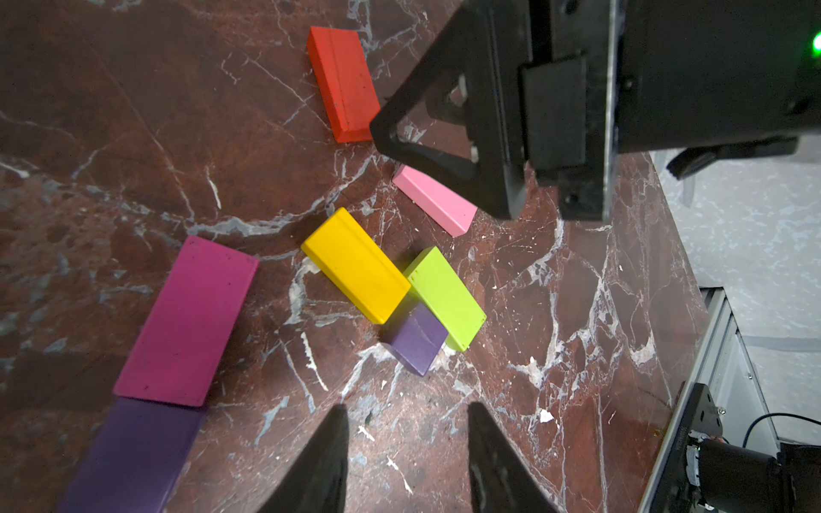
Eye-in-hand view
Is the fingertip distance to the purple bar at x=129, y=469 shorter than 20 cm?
Yep.
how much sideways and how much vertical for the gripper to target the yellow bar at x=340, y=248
Slide 3.6 cm to the left and 2.2 cm up.
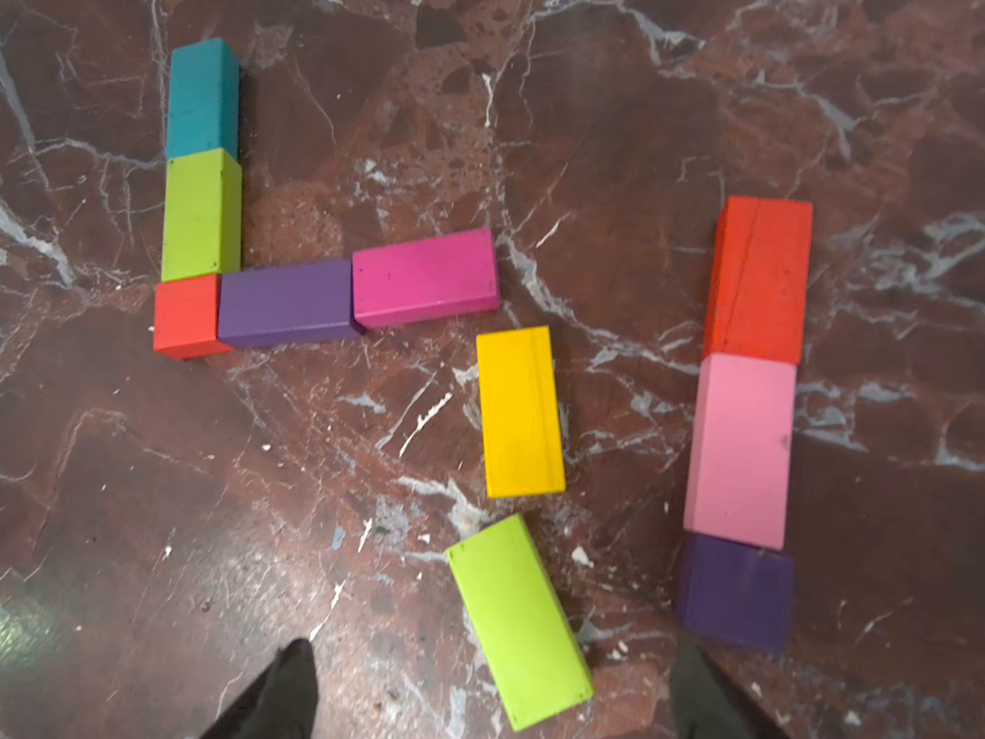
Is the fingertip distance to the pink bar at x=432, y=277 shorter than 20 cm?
Yep.
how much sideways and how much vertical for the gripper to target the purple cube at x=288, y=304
Slide 8.7 cm to the left and 2.8 cm up.
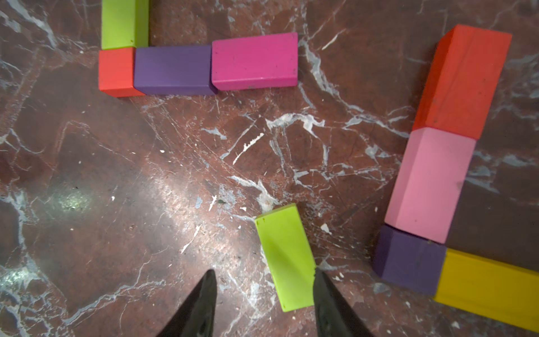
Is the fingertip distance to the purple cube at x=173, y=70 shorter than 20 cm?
Yep.
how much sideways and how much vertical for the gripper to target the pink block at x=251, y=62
Slide 0.9 cm to the left and 9.1 cm up.
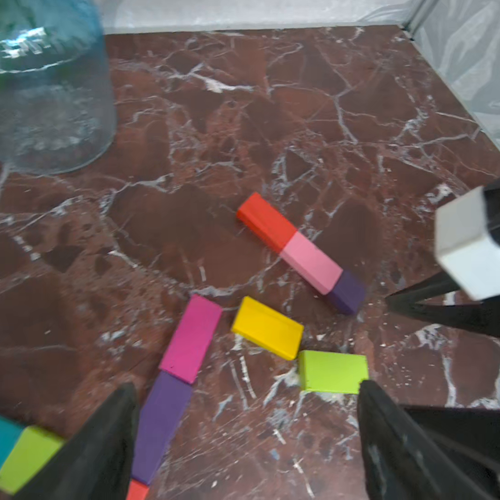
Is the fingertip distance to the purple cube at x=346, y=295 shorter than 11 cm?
Nope.
